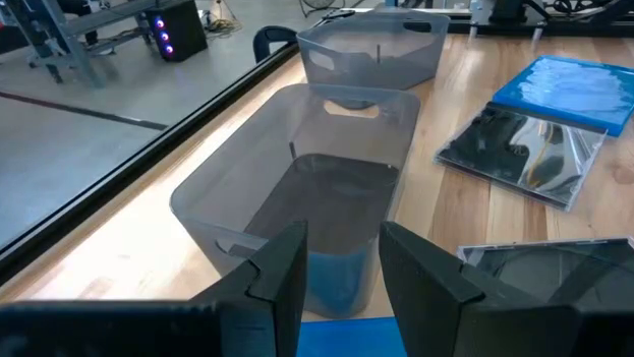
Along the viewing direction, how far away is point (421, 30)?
21.5 inches
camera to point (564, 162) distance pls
12.1 inches
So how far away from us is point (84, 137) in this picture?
84.9 inches
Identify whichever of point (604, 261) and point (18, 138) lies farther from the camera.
point (18, 138)
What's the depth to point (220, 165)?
10.3 inches
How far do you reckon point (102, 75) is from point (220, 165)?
137.9 inches
